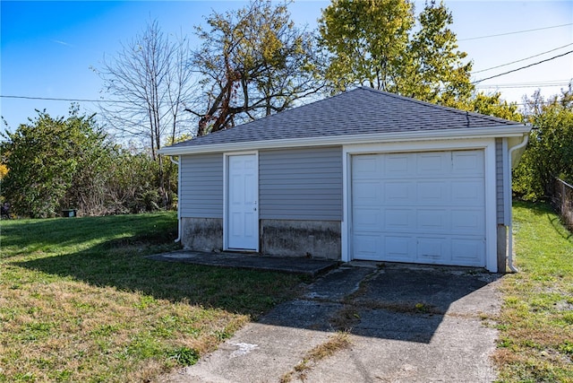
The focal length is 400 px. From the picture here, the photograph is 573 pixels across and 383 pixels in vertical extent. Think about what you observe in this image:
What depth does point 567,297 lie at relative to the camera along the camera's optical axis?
4926 mm

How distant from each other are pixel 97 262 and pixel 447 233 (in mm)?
6361

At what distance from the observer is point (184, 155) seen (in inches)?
364

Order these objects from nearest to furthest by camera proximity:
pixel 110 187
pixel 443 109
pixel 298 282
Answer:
pixel 298 282, pixel 443 109, pixel 110 187

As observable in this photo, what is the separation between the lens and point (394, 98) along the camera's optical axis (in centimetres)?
891

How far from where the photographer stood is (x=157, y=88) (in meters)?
18.1

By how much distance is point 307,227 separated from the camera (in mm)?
7949

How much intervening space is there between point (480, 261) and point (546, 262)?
1307 mm

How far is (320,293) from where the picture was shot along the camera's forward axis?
5.46 m

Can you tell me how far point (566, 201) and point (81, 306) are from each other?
13291mm

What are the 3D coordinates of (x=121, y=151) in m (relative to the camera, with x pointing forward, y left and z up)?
(18.19, 7.42, 1.81)

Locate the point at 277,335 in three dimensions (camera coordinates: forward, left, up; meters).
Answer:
(3.96, 0.09, -1.41)

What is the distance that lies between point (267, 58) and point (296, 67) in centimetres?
162

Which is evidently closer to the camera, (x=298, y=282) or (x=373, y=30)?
(x=298, y=282)

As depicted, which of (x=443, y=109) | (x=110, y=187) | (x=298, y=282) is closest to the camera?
(x=298, y=282)

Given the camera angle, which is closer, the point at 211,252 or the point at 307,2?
the point at 211,252

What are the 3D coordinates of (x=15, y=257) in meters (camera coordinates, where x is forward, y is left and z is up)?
(7.88, 5.27, -1.29)

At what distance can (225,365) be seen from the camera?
3.33 meters

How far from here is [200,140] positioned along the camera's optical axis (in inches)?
363

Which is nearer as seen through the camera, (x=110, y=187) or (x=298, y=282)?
(x=298, y=282)

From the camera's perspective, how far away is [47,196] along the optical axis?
15.7 meters

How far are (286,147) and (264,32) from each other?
12.3 m

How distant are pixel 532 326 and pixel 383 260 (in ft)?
11.6
